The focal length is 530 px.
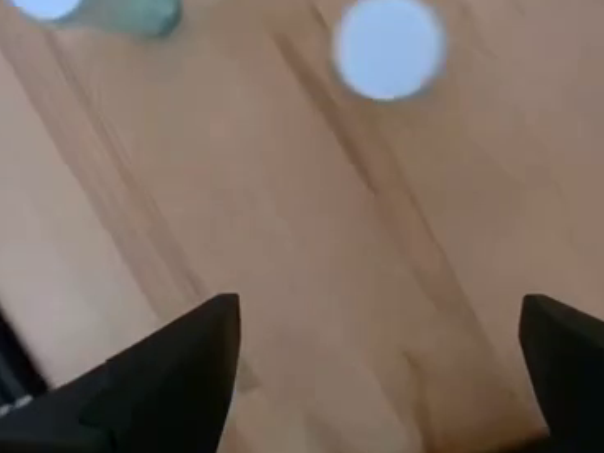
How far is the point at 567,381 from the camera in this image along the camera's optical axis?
8.7 centimetres

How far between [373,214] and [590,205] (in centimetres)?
7.8

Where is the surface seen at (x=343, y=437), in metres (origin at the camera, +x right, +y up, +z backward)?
(0.018, -0.090, -0.226)

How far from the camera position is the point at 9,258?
24.1 centimetres

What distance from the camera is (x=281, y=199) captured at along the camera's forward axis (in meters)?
0.208

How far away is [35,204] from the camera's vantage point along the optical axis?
0.759 ft

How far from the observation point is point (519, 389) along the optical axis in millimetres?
204

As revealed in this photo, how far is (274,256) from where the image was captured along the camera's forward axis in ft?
0.701

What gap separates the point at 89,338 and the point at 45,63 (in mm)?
117

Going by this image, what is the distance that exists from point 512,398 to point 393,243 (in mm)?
79

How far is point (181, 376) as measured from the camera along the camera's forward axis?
0.244 ft

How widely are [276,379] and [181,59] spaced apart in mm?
134

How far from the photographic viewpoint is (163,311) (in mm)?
230

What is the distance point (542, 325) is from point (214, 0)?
0.161 m

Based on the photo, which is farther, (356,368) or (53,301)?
(53,301)

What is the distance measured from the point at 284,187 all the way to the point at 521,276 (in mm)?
96

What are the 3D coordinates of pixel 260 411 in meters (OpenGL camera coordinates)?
(-0.018, -0.080, -0.232)

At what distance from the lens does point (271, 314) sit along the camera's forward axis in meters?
0.220

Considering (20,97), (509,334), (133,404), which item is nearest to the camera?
(133,404)

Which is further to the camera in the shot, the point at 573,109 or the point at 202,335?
the point at 573,109

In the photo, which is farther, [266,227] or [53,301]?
[53,301]

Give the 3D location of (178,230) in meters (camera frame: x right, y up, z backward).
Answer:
(-0.050, -0.002, -0.220)

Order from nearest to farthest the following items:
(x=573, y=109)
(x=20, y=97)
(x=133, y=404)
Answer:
(x=133, y=404) → (x=573, y=109) → (x=20, y=97)
